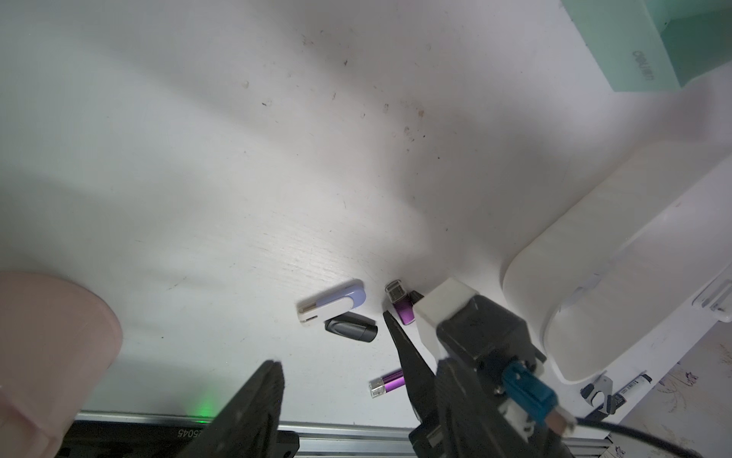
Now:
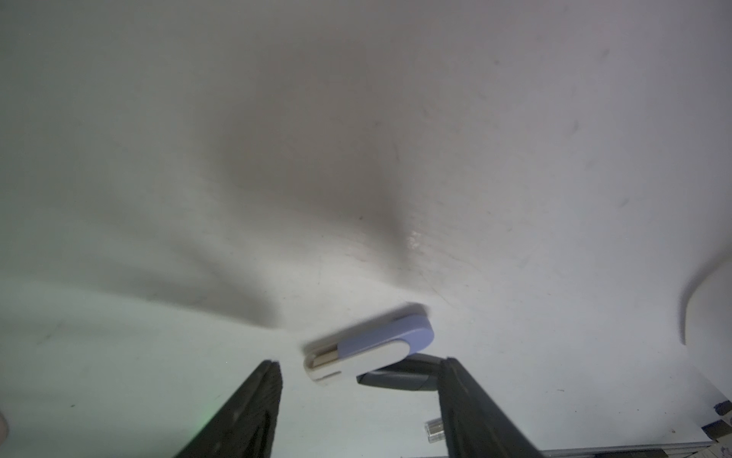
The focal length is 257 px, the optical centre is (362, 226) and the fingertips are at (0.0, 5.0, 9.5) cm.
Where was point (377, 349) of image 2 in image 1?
[336, 301]
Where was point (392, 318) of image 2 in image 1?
[344, 287]
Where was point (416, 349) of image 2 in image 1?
[356, 305]
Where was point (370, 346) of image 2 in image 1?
[333, 300]
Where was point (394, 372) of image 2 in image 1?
[346, 323]
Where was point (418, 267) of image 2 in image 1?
[356, 258]
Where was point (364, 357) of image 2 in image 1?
[329, 306]
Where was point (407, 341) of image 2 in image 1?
[352, 297]
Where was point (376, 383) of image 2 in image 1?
[336, 332]
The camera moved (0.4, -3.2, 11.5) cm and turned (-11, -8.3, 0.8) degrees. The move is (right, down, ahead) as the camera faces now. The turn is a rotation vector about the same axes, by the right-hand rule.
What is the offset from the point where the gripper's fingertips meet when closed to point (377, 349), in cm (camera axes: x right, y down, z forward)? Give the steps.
In image 1: (336, 301)
Lens distortion: small
With the camera's turn undone = (336, 301) rotated by (11, 8.3, -0.8) degrees = (374, 250)
Shift in y = 250 − 349 = -99 px
Pixels from centre = 250 − 226 = 24 px
Depth = (focal length × move down − pixels from centre × move ahead) / shift = (257 × (-3.2) − 24 × 11.5) / (-99) = (-822.4 − 276) / (-99) = -1098.4 / (-99) = 11.1 cm
Right of the camera ≈ 0.6 cm
Down from the camera ≈ 5.0 cm
Offset = (right, down, depth) − fingertips = (0.6, 5.0, 11.1) − (0.0, 5.0, 9.5) = (0.6, 0.0, 1.6) cm
Between the fingers? maybe
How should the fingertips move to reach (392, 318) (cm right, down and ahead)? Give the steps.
In image 1: (344, 287)
Lens distortion: small
With the camera's turn undone = (344, 287) rotated by (11, 8.3, -0.8) degrees = (382, 236)
Shift in y = 236 − 318 = -82 px
Pixels from centre = 236 − 226 = 10 px
Depth = (focal length × move down − pixels from centre × move ahead) / shift = (257 × (-3.2) − 10 × 11.5) / (-82) = (-822.4 − 115) / (-82) = -937.4 / (-82) = 11.4 cm
Right of the camera ≈ 1.3 cm
Down from the camera ≈ 3.8 cm
Offset = (right, down, depth) − fingertips = (1.3, 3.8, 11.4) − (0.0, 5.0, 9.5) = (1.3, -1.2, 1.9) cm
Between the fingers? no
